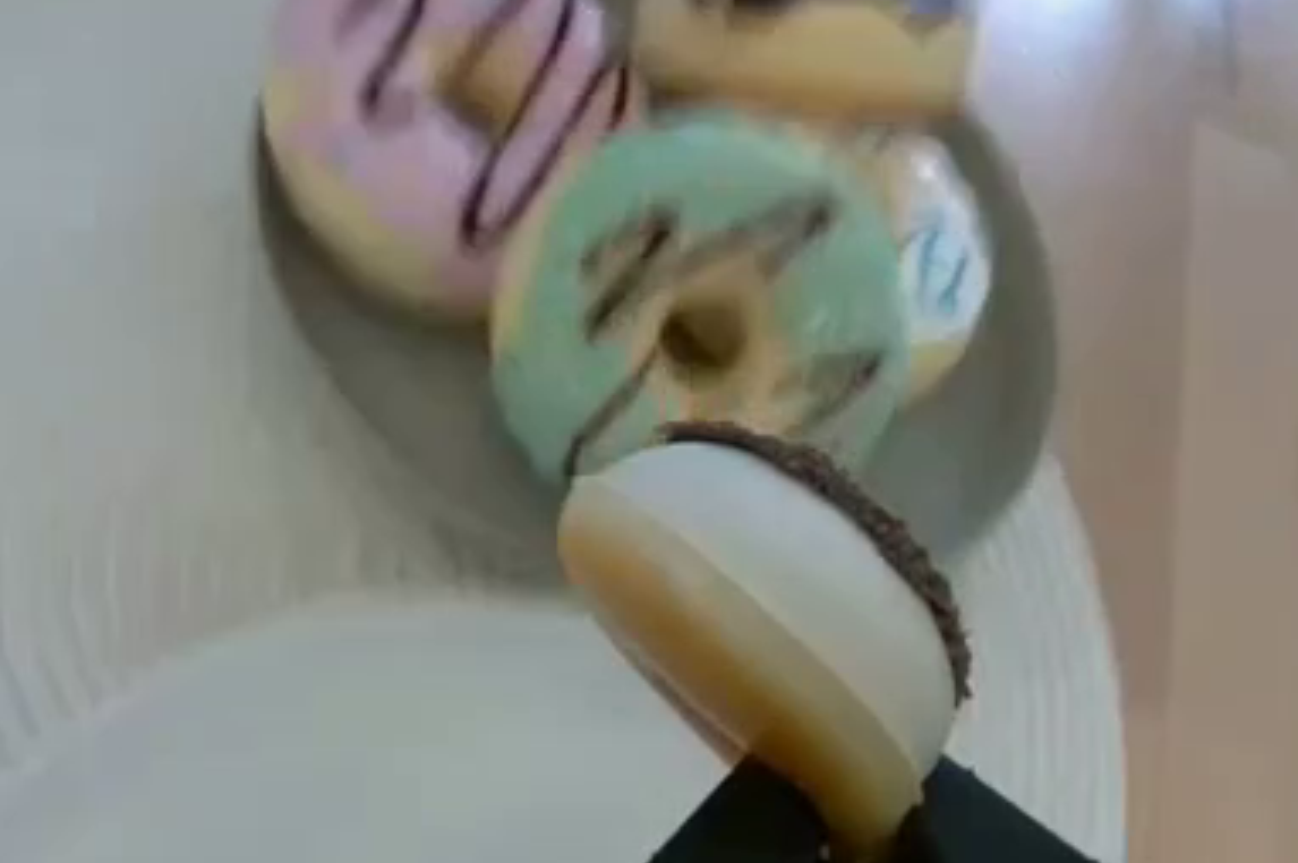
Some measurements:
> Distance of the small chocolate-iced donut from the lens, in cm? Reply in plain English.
The camera sees the small chocolate-iced donut at a depth of 9 centimeters.
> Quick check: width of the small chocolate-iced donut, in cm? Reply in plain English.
The estimated width of the small chocolate-iced donut is 2 centimeters.
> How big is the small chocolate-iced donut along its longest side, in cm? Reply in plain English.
Measured end to end, the small chocolate-iced donut is approximately 4 centimeters.
